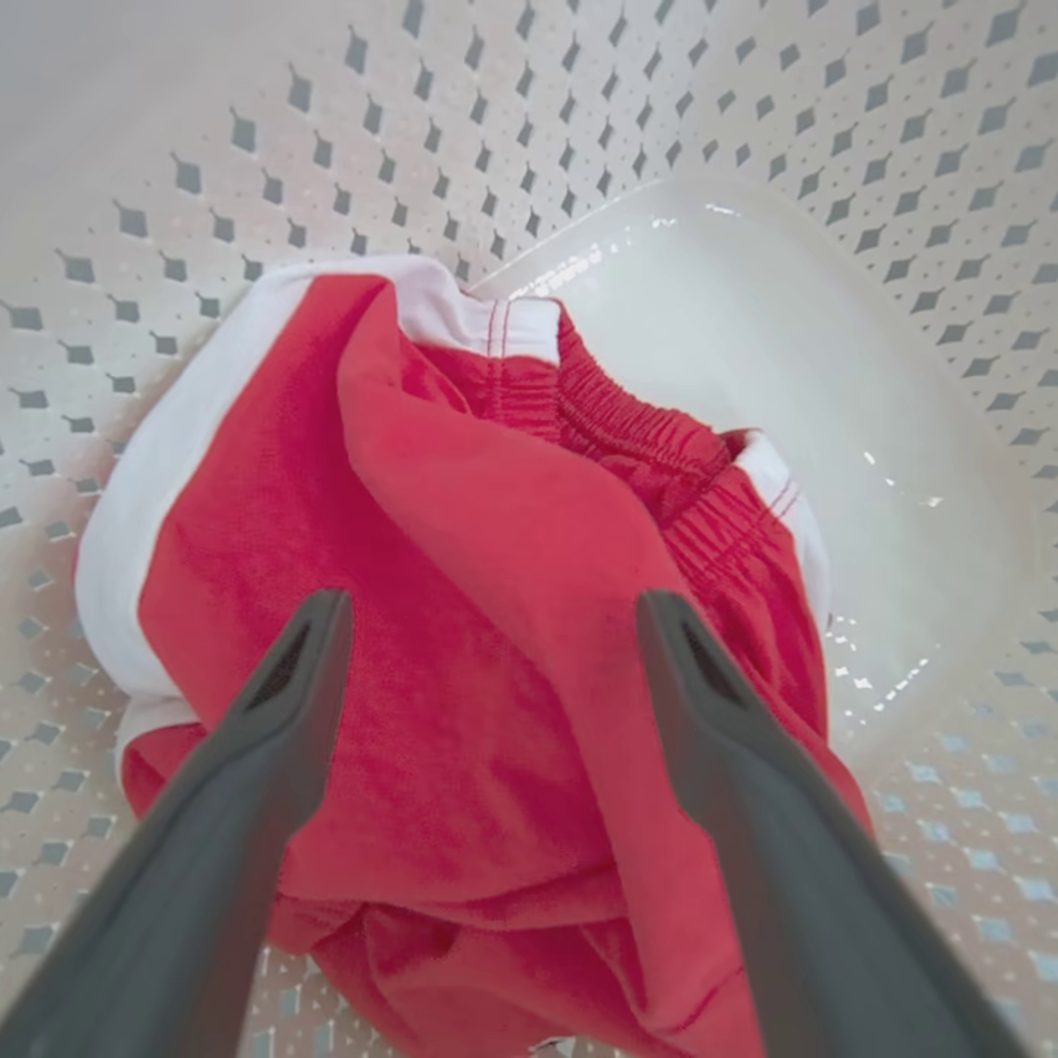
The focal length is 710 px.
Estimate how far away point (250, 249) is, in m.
0.173
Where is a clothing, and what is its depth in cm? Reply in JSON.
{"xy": [397, 450], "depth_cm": 14.4}
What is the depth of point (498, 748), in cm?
15.0
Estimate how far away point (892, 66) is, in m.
0.166
